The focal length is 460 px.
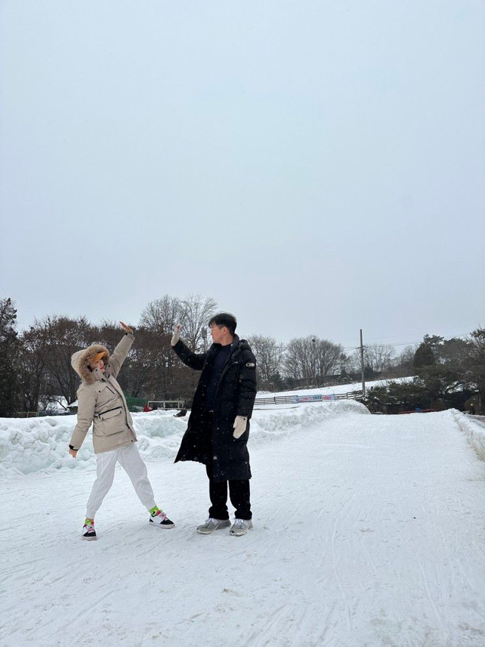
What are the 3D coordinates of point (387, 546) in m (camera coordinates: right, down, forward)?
(1.09, 1.67, 3.41)

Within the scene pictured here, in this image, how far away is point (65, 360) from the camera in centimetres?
3494

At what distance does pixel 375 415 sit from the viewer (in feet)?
68.4

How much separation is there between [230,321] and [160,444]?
5.55m

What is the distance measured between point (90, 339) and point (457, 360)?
29.3 m

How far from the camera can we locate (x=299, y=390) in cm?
6919

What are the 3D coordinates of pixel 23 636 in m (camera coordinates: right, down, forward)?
(-1.07, 1.53, 2.22)

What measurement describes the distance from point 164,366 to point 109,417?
3834 cm

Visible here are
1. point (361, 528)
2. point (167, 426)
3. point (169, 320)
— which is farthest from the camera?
point (169, 320)

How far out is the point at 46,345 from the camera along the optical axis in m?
34.8

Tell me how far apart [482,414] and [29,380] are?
30732 mm

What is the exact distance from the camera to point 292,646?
6.94ft

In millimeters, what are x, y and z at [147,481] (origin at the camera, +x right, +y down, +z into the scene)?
(-848, 1406, 4059)

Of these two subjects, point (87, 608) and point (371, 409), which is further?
point (371, 409)

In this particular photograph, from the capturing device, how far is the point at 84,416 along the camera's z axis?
3910 mm

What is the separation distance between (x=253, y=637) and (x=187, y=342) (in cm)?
4302

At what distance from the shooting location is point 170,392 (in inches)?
1638

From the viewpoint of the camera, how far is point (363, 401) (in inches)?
1438

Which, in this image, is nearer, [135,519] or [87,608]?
[87,608]

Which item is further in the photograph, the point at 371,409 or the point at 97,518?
the point at 371,409

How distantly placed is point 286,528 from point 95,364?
2.19m

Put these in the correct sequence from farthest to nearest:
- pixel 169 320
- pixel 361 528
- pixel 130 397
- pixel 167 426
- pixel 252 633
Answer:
pixel 169 320
pixel 130 397
pixel 167 426
pixel 361 528
pixel 252 633

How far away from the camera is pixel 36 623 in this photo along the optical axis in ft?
7.73
